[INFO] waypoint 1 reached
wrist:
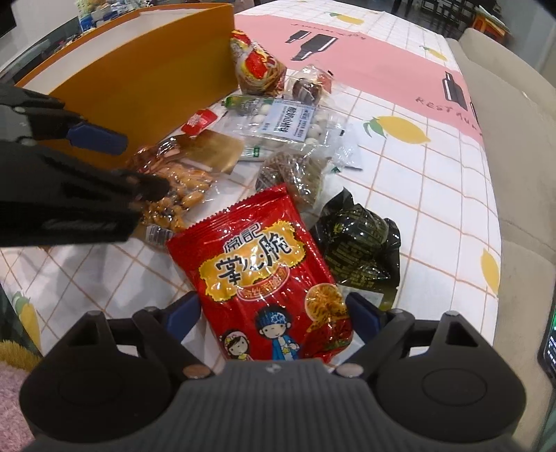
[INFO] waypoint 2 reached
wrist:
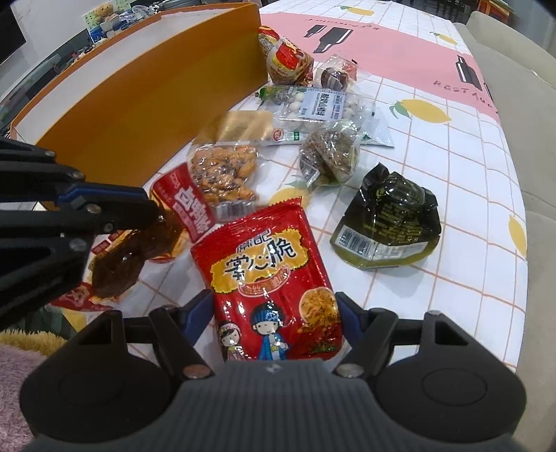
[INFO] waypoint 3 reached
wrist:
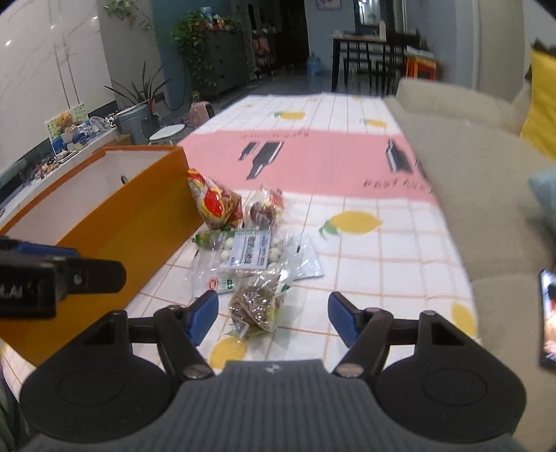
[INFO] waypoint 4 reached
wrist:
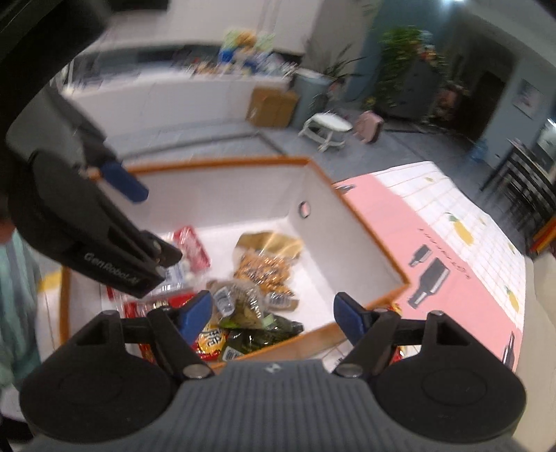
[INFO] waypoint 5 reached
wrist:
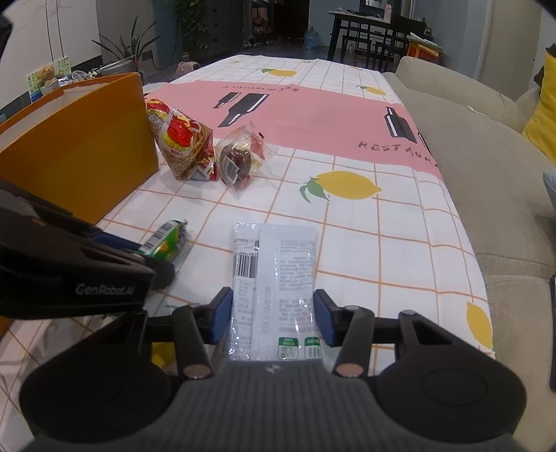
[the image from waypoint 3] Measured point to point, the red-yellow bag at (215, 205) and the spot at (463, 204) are 373 mm apart.
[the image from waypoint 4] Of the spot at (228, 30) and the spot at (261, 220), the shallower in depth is the spot at (261, 220).
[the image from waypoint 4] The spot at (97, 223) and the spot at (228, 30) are 1789 mm apart.
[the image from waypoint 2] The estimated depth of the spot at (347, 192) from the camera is 211 mm.
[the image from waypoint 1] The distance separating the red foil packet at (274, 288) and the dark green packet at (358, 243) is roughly 67 mm.
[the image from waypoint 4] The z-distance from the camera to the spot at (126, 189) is 183 mm.
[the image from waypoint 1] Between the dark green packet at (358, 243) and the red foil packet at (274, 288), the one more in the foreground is the red foil packet.
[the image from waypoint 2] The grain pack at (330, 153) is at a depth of 174 mm.
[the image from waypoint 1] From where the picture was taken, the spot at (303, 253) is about 136 mm away.
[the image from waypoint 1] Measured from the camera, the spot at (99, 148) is 152 mm away.
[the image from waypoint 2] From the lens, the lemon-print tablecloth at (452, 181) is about 206 mm away.
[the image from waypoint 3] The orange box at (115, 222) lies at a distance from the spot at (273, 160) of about 330 mm.
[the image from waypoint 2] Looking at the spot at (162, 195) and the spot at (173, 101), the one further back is the spot at (173, 101).
